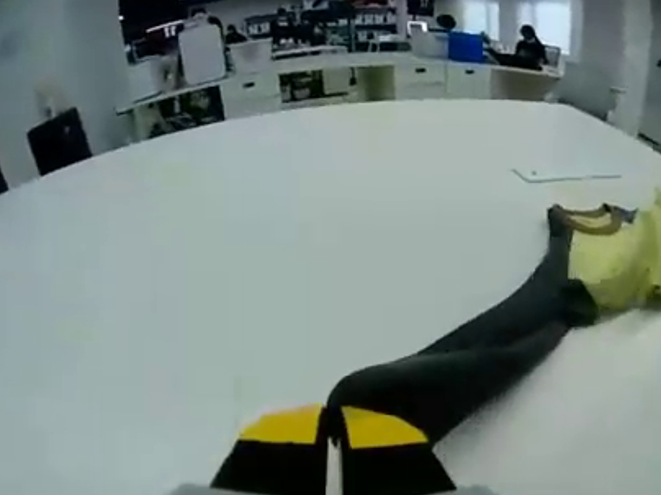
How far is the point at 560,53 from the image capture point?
10.704 ft

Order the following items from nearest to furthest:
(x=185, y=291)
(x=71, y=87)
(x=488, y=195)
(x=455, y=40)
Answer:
(x=185, y=291), (x=488, y=195), (x=71, y=87), (x=455, y=40)

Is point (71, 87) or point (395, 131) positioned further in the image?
point (71, 87)

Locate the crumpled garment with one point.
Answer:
(632, 255)

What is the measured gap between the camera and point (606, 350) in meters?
0.230

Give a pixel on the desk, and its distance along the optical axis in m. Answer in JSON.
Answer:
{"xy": [197, 272], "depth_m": 0.403}

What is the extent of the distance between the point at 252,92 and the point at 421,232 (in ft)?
6.643

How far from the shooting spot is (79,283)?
412 mm

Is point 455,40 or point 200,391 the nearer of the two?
point 200,391

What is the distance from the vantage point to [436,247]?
0.379 meters

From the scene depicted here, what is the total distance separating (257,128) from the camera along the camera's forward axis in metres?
0.842

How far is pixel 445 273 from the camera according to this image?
1.129 feet

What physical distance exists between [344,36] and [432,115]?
18.302 ft

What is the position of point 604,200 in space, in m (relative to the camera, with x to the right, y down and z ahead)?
(0.459, -0.086, 0.440)

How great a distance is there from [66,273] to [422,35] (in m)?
3.034

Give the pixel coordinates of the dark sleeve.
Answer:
(476, 353)

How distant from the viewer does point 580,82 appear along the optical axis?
2175 mm

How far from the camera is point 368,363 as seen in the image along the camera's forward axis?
0.882 feet

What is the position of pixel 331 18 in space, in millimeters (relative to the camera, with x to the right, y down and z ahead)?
(24, -4031, 5103)

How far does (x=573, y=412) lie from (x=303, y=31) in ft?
20.731
